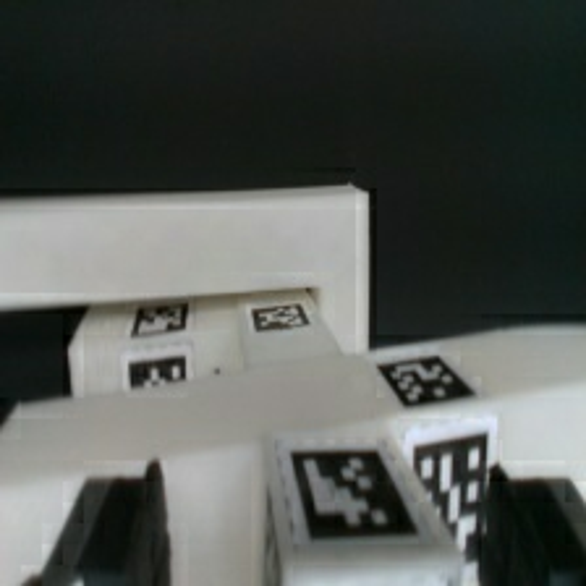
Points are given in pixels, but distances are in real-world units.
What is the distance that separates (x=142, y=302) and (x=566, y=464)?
14.7 centimetres

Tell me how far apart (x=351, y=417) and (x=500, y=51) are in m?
0.144

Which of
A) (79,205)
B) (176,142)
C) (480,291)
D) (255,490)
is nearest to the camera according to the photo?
(255,490)

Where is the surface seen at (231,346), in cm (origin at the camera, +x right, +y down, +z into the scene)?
(-2.5, 1.2, 15.5)

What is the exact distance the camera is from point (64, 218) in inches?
6.00

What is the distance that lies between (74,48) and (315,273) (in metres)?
0.110

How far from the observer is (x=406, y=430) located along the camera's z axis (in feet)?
0.318

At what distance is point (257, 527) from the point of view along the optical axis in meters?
0.095

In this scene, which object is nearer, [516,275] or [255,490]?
[255,490]

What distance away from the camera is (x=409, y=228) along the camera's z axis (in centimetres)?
19.2

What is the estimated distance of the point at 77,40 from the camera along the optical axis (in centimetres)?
16.8

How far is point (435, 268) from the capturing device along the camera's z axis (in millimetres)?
196

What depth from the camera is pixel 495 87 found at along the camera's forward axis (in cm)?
19.0

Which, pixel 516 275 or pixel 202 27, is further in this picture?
pixel 516 275

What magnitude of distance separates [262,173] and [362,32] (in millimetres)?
55

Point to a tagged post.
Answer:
(349,485)

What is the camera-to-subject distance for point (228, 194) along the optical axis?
0.166 meters

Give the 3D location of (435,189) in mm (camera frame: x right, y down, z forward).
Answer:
(64, -26, 191)
